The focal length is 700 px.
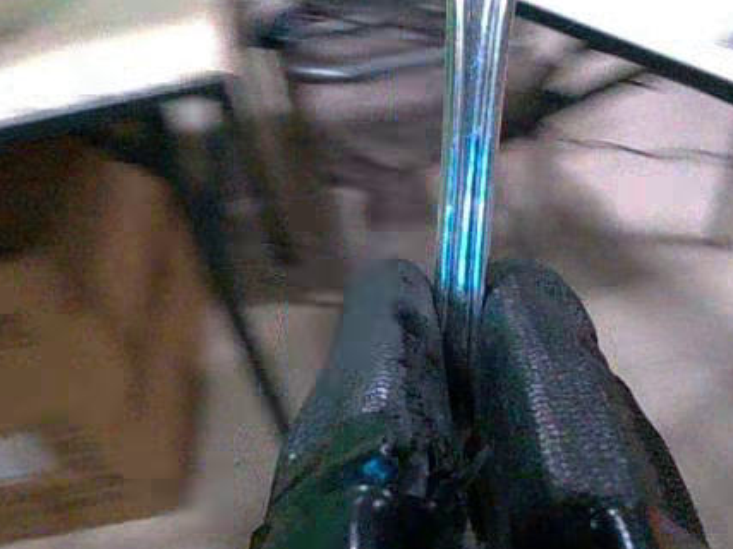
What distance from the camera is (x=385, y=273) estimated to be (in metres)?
0.091

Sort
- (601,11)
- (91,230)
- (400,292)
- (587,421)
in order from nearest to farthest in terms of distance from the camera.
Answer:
(587,421)
(400,292)
(601,11)
(91,230)

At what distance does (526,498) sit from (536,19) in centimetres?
51.0

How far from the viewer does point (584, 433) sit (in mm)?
63

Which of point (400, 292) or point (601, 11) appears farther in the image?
point (601, 11)

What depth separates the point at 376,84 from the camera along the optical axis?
990 mm

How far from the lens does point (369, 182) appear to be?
1.031 meters

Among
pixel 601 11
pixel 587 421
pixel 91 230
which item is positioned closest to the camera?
pixel 587 421

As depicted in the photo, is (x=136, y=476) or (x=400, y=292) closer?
(x=400, y=292)

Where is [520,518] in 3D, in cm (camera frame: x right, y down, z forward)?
(1.4, 2.2, 6.3)

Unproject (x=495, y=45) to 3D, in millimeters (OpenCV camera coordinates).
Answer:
(16, -29, 85)

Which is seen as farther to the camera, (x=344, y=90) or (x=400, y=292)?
(x=344, y=90)

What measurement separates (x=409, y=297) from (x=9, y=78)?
0.571 m

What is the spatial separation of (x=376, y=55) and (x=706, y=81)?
2.344 feet

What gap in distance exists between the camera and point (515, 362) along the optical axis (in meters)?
0.073

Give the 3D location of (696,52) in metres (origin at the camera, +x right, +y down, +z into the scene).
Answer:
(0.203, -0.137, 0.409)

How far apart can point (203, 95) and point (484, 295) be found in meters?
0.460

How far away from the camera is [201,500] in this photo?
96.9 centimetres

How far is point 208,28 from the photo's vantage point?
22.32 inches

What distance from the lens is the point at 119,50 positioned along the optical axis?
0.560 m

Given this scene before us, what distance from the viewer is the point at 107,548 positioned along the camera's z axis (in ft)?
3.120

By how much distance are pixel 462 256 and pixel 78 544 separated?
102.2cm
